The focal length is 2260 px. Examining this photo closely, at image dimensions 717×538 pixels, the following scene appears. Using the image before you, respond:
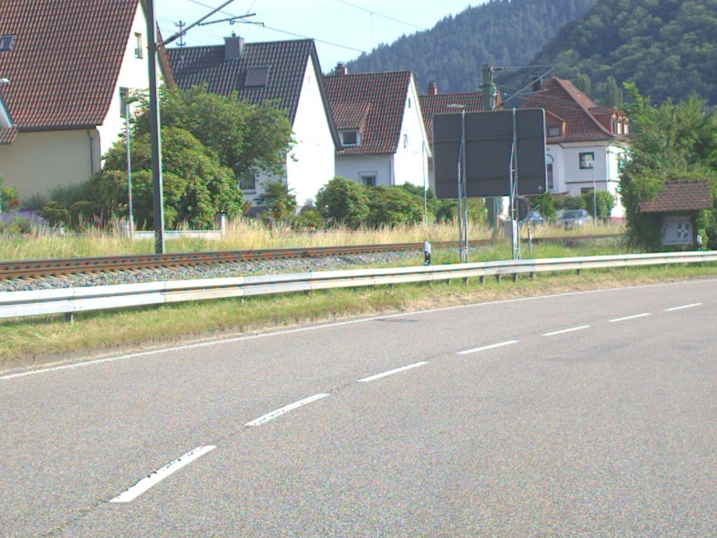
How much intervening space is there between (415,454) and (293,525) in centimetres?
442

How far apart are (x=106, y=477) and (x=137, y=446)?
216cm

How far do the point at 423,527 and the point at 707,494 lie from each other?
2676 mm

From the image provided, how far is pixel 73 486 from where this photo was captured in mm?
13745

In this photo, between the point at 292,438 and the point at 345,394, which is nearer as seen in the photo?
the point at 292,438

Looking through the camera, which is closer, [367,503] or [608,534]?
[608,534]

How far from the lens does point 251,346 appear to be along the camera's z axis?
1215 inches

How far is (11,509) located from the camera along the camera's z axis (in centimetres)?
1263

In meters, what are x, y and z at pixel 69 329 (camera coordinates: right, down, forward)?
(-3.56, 0.74, 27.78)

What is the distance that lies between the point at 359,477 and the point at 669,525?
280cm

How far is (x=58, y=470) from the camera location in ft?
47.8

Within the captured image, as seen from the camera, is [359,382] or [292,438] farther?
[359,382]

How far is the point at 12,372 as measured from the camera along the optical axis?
78.9ft

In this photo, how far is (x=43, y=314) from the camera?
28651 millimetres

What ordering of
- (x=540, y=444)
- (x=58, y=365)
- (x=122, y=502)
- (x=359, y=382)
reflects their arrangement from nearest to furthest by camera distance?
1. (x=122, y=502)
2. (x=540, y=444)
3. (x=359, y=382)
4. (x=58, y=365)

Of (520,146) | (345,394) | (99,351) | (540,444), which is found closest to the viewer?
(540,444)

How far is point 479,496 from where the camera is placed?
44.5 feet

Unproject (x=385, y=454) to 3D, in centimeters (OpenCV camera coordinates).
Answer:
(19, 133, 1631)

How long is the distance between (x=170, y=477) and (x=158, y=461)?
93 centimetres

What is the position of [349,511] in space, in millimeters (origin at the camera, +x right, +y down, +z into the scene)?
(-54, 1355, 12688)

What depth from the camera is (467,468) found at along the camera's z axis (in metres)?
15.3

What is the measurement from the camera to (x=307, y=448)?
16.5 metres

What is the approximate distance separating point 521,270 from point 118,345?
2585 centimetres
